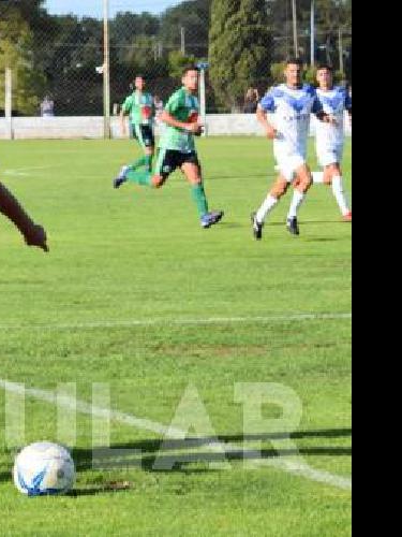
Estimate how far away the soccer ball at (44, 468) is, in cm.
762.9
